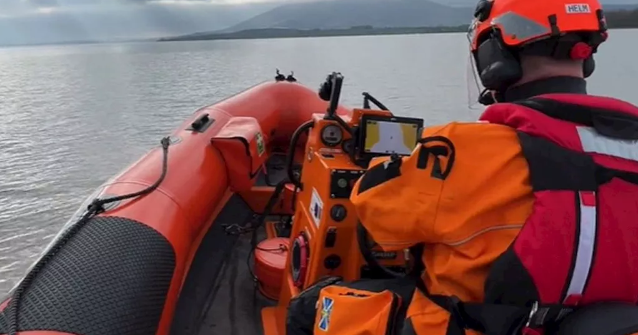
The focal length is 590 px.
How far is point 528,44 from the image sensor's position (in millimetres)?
1234

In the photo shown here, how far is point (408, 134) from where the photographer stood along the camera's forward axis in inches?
83.1

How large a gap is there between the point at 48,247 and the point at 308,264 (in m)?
0.95

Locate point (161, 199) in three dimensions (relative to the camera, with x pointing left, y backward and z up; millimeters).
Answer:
(666, -2482, -134)

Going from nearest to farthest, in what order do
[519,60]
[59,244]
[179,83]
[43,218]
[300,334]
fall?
1. [519,60]
2. [300,334]
3. [59,244]
4. [43,218]
5. [179,83]

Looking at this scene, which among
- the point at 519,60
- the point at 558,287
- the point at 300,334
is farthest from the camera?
the point at 300,334

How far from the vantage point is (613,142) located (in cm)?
107

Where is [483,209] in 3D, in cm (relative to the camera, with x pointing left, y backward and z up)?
(-30, -105, -8)

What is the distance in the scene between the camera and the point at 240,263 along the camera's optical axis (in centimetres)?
320

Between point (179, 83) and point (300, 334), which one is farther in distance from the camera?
point (179, 83)

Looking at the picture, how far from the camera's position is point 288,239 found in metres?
2.84

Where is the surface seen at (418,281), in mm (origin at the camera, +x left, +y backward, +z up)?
(-219, -1288, -251)

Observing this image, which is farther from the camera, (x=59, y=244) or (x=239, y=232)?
(x=239, y=232)

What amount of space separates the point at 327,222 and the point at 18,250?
370 centimetres

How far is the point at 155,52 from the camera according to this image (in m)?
58.9

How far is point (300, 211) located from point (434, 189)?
1.25 metres

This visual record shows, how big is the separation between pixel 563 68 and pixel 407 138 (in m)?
0.89

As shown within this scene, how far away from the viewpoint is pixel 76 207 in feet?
19.1

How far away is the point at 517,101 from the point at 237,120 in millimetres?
2542

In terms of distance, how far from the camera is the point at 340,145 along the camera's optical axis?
2.21 meters

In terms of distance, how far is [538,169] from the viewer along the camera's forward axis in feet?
3.39

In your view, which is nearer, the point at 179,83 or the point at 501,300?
the point at 501,300

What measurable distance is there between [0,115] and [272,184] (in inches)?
397
